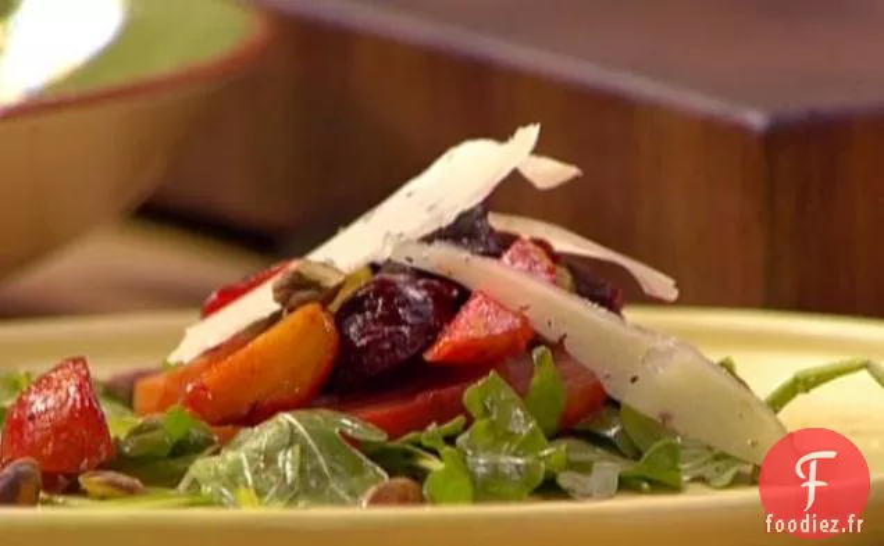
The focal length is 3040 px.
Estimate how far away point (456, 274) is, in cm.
62.9
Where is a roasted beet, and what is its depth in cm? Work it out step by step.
Pixel: (391, 324)
Endpoints: (331, 379), (446, 281)
Span in the image = sqrt((446 - 331)**2 + (379 - 281)**2) = 151 px
Physical span ~ 3.1 cm
Depth = focal length * physical span / span in the image = 3040 * 3.1 / 151 = 62.4 cm
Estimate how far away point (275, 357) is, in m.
0.618
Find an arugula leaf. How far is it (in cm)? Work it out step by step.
Pixel: (291, 463)
Endpoints: (182, 480), (385, 438)
Span in the image = sqrt((385 - 182)**2 + (480 - 438)**2) = 207 px
Physical span ~ 4.0 cm
Depth = focal length * physical span / span in the image = 3040 * 4.0 / 207 = 58.7 cm
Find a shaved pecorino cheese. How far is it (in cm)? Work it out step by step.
Pixel: (396, 221)
Endpoints: (168, 357), (538, 135)
Span in the image = sqrt((538 - 168)**2 + (357 - 135)**2) = 431 px
Physical span ~ 9.3 cm
Depth = focal length * physical span / span in the image = 3040 * 9.3 / 431 = 65.6 cm
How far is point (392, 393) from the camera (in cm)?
62.3
